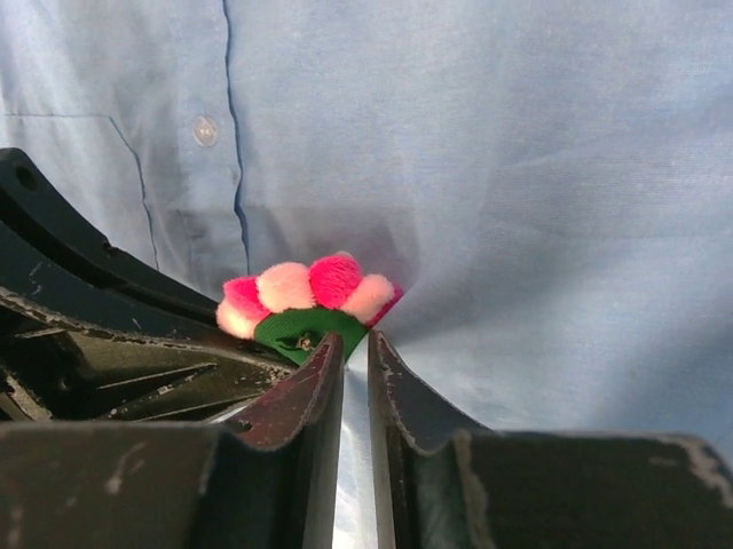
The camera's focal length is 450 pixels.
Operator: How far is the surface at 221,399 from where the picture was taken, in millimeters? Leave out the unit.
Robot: 162
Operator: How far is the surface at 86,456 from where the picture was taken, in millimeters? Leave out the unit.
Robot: 32
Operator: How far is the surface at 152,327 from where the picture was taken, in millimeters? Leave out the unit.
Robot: 140
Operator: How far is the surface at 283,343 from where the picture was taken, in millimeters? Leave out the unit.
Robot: 152
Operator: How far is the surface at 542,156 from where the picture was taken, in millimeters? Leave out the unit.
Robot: 127
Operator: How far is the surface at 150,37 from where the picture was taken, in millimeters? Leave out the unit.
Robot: 179
